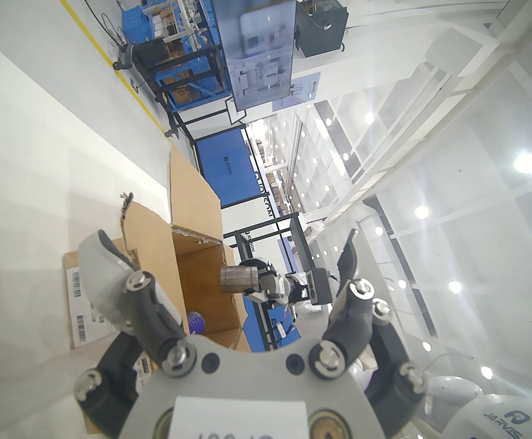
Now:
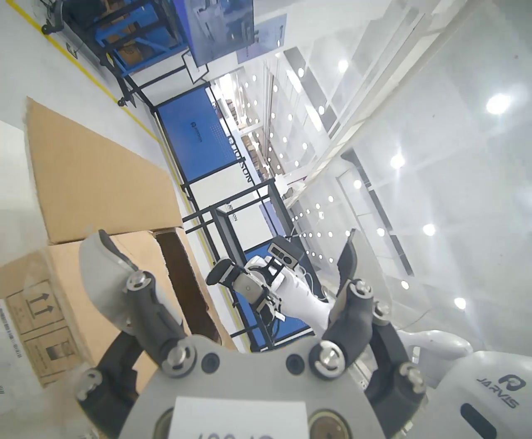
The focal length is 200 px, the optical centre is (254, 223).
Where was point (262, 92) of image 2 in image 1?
[290, 136]
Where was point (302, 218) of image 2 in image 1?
[319, 259]
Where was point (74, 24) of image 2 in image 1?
[140, 65]
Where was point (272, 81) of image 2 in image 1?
[300, 127]
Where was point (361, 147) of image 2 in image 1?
[384, 195]
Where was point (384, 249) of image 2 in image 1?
[405, 302]
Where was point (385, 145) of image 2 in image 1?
[409, 195]
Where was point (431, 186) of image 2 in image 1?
[457, 240]
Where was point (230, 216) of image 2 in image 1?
[250, 244]
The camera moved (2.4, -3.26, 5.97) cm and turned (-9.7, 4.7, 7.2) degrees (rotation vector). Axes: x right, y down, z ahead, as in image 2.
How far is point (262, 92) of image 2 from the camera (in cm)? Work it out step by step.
Match in image 1: (290, 136)
Lens distortion: small
With the camera's turn undone = (290, 136) rotated by (9.7, -4.7, -7.2) degrees = (262, 90)
Parallax in y = 90 - 92 = -2 px, too small to triangulate
Depth by eye ≈ 463.9 cm
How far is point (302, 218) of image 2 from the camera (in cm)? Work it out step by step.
Match in image 1: (319, 259)
Lens distortion: small
With the camera's turn undone = (319, 259) rotated by (9.7, -4.7, -7.2) degrees = (302, 217)
Parallax in y = 217 - 218 = -1 px, too small to triangulate
Depth by eye ≈ 605.3 cm
